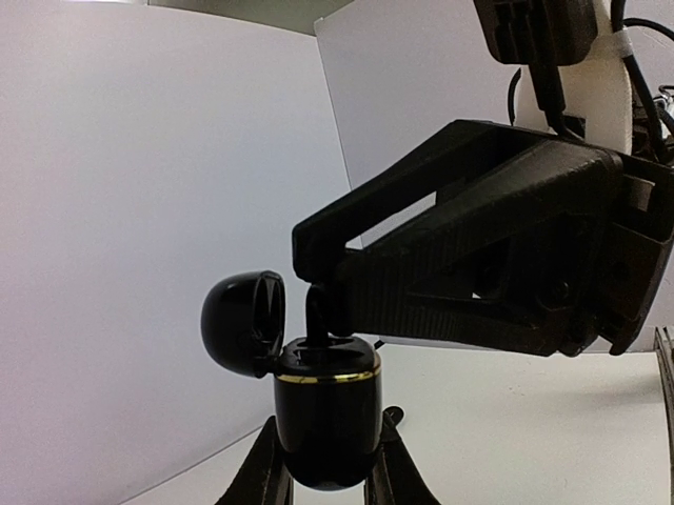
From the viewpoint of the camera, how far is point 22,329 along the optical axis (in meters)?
0.39

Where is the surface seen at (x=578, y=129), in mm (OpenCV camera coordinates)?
(93, -43, 105)

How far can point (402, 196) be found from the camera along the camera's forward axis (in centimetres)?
9.7

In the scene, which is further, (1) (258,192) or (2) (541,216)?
(1) (258,192)

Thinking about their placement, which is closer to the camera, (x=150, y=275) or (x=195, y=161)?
(x=150, y=275)

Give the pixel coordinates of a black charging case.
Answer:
(326, 404)

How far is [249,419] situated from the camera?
0.67 m

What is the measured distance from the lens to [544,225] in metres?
0.09

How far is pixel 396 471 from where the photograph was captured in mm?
64

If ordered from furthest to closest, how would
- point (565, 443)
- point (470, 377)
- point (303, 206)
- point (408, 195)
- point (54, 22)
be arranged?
point (303, 206), point (470, 377), point (54, 22), point (565, 443), point (408, 195)

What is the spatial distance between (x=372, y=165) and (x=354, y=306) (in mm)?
887

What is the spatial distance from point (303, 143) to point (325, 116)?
0.14 metres

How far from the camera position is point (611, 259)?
87 mm

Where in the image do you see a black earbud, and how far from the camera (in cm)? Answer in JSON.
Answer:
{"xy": [315, 316], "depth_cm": 8.5}

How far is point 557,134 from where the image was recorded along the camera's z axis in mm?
107

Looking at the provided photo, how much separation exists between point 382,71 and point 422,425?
810mm

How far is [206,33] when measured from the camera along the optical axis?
0.66 m

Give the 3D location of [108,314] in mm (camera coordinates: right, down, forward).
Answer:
(-350, 109, 498)

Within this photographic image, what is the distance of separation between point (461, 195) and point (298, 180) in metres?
0.78
